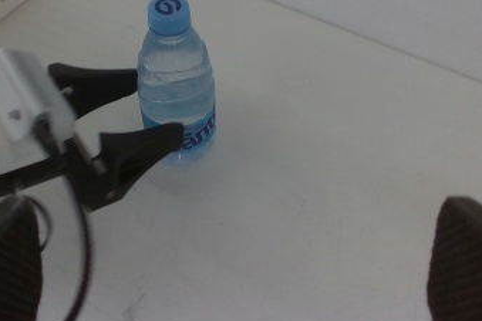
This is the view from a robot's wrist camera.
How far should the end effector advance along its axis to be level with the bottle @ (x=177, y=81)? 14.4 in.
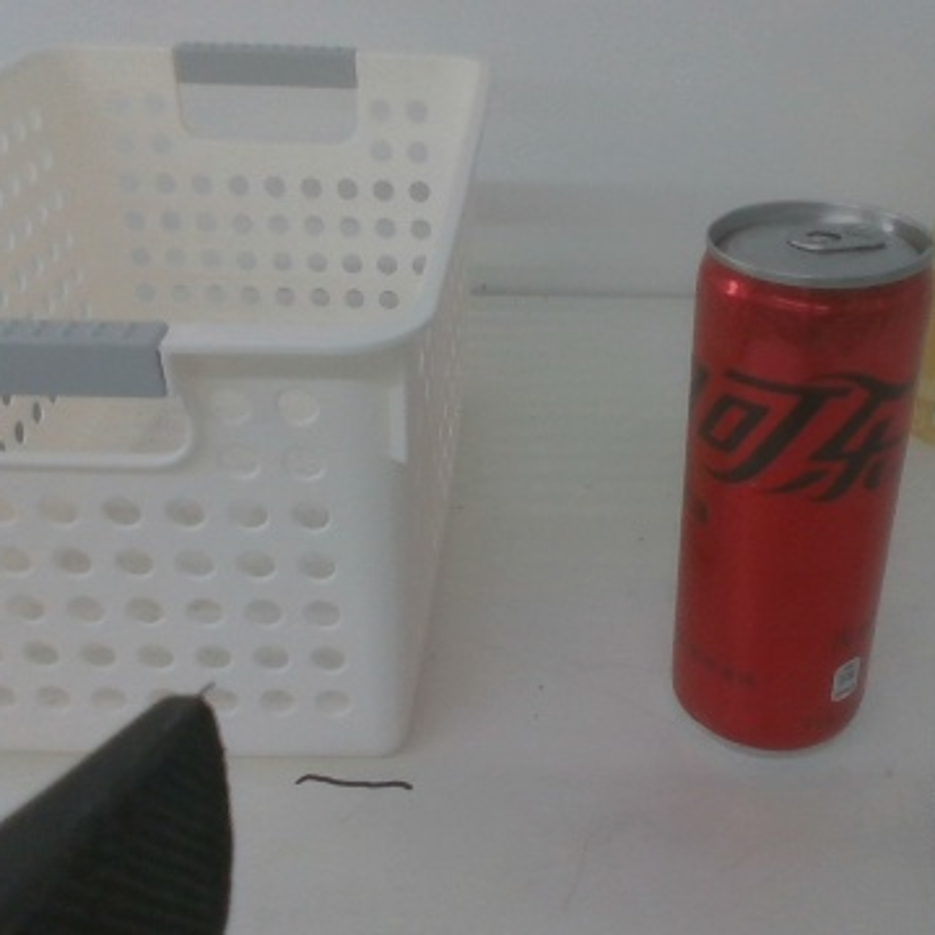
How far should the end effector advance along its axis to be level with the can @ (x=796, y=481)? 6.5 in.
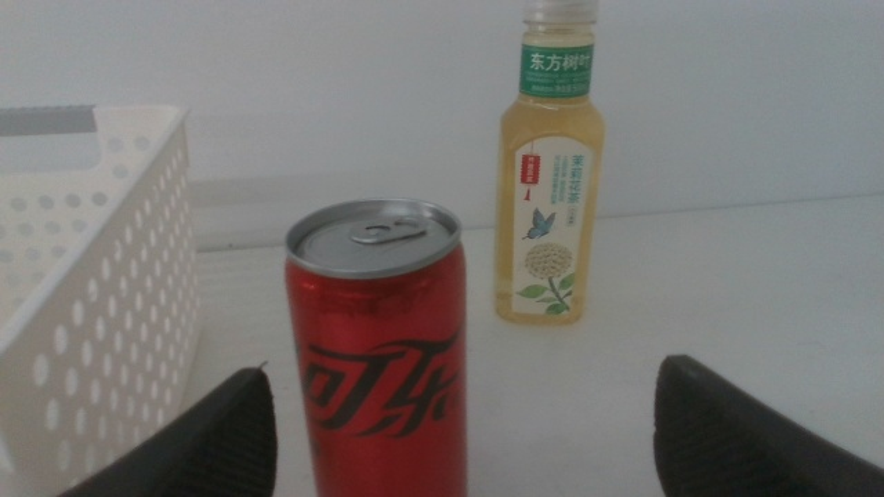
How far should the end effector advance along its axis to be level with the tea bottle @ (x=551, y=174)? 9.4 in.
